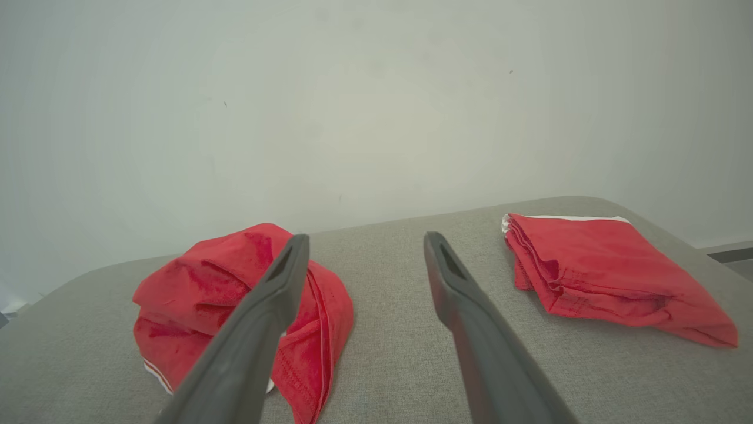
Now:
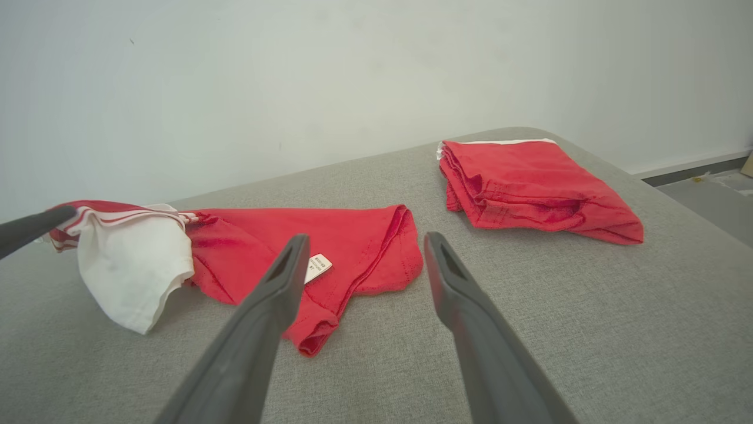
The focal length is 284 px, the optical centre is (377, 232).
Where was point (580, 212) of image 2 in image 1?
[665, 309]
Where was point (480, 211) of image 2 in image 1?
[555, 296]
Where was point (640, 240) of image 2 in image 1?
[734, 344]
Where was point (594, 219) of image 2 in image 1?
[681, 318]
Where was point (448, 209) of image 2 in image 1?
[516, 287]
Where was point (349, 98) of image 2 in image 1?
[410, 160]
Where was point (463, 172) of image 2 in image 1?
[536, 253]
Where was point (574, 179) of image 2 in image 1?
[656, 269]
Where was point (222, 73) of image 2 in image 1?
[300, 135]
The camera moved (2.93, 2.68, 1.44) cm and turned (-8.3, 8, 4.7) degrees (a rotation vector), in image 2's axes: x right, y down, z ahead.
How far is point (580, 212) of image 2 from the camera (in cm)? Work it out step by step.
Same point in image 1: (665, 309)
Lens distortion: too large to triangulate
Depth by eye ≈ 23.7 cm
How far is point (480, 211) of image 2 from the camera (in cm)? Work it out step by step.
Same point in image 1: (555, 296)
Lens distortion: small
Corrected for the turn = (555, 296) rotated by (8.3, -8, -4.7) degrees = (504, 239)
Parallax in y = 239 − 211 = 28 px
Pixels from centre = 239 − 232 = 7 px
Depth = (focal length × move down − pixels from centre × move ahead) ÷ parallax = (284 × 2.68 − 7 × 1.44) ÷ 28 = (761.12 − 10.08) ÷ 28 = 751.04 ÷ 28 = 26.8 cm
